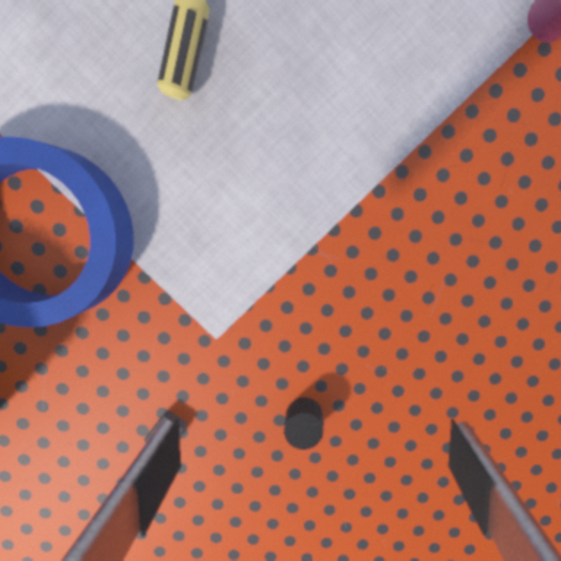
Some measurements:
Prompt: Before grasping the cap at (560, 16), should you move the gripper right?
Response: Yes.

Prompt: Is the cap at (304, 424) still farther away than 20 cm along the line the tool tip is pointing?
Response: No.

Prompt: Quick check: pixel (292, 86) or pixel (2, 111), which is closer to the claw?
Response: pixel (292, 86)

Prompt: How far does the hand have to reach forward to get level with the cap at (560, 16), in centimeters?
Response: 9.6

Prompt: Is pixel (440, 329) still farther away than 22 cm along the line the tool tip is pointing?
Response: No.

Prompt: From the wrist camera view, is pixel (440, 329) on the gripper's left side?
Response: No.

